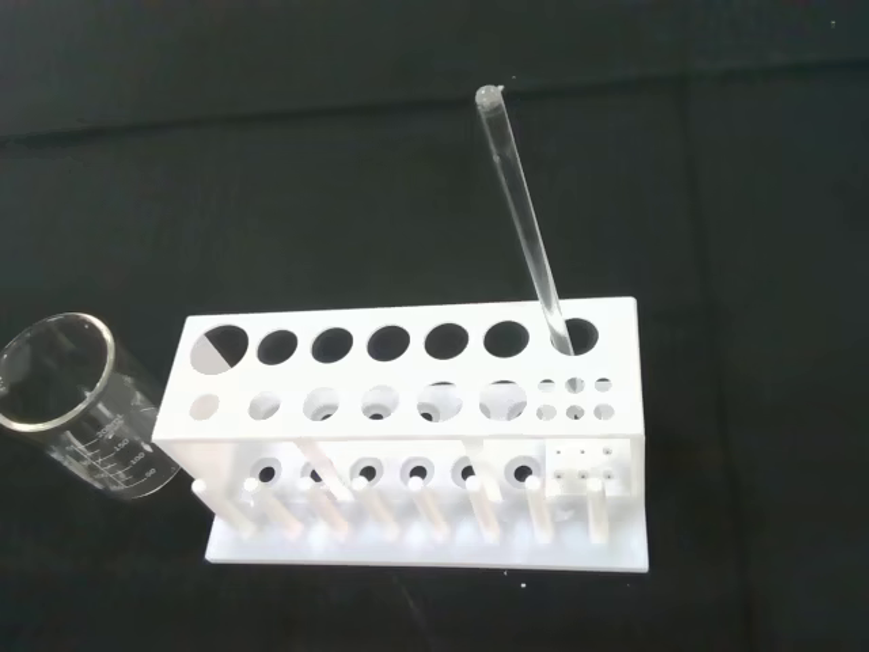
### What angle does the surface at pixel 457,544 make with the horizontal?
12 degrees

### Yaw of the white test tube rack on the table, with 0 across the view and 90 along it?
5 degrees

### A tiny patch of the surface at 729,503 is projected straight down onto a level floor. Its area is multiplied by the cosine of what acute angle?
0 degrees

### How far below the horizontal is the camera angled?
54 degrees

